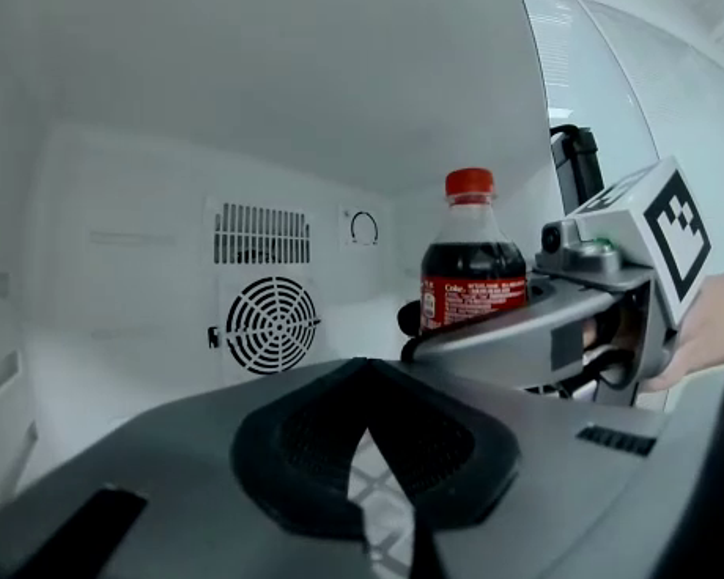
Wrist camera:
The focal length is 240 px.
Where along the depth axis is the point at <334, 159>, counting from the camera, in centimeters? 19
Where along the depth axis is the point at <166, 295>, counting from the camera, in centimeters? 14
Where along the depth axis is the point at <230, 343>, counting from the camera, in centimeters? 18
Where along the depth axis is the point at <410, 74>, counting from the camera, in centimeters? 10
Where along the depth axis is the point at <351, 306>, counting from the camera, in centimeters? 27
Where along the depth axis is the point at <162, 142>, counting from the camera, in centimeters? 13
